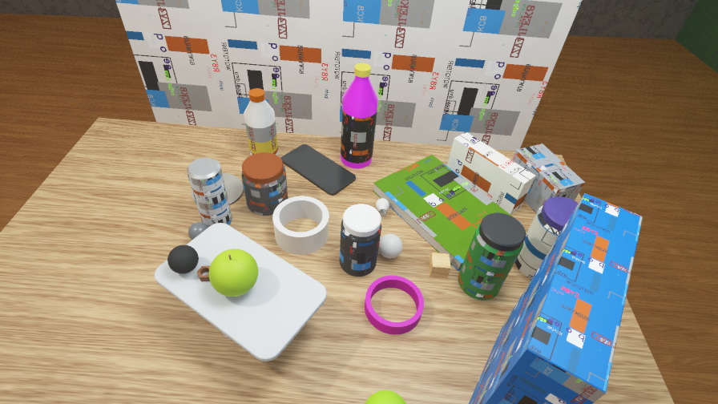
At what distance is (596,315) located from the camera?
0.344 m

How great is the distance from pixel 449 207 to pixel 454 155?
0.132 m

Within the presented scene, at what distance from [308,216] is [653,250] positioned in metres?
1.595

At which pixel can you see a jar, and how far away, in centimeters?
[491,256], 61.2 centimeters

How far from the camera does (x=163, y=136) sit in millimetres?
945

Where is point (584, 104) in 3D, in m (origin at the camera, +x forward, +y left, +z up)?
(2.482, -1.328, 0.573)

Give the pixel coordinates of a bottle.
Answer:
[358,119]

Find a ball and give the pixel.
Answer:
(183, 259)

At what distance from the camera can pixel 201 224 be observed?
728mm

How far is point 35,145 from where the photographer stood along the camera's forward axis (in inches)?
76.24

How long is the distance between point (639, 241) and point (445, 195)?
53.26 inches

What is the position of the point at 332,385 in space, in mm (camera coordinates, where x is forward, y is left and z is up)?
(584, 36, -255)

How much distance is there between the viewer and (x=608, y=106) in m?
2.486

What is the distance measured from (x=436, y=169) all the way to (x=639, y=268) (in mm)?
1244

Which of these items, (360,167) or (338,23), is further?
(338,23)

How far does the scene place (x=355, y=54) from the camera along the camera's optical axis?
1.094 metres

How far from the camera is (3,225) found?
160.4cm

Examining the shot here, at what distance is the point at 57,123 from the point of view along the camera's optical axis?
2.057 metres

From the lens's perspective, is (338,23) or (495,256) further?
(338,23)
